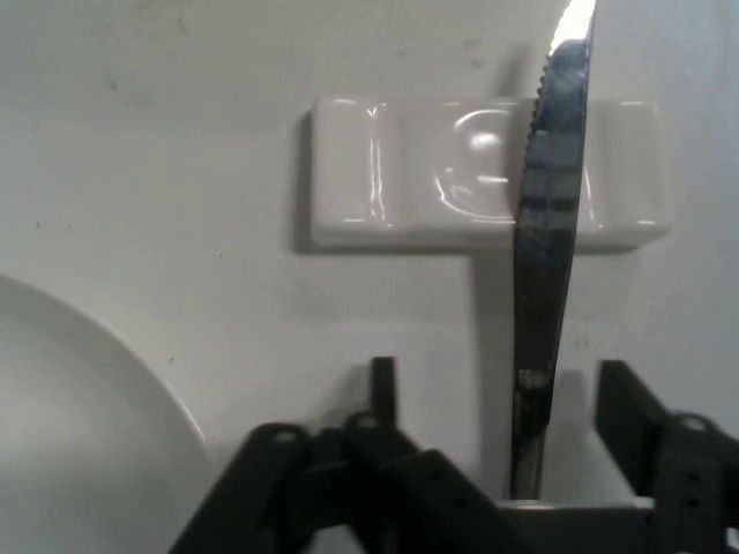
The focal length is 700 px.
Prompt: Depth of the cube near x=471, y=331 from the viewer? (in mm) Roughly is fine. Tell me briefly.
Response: I can't see the cube here.

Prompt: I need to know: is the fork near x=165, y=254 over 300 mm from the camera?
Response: The camera can't see the fork from here.

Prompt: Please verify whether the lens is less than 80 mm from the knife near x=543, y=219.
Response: Nope.

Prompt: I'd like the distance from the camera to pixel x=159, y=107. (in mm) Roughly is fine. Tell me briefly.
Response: Depth: 200 mm.

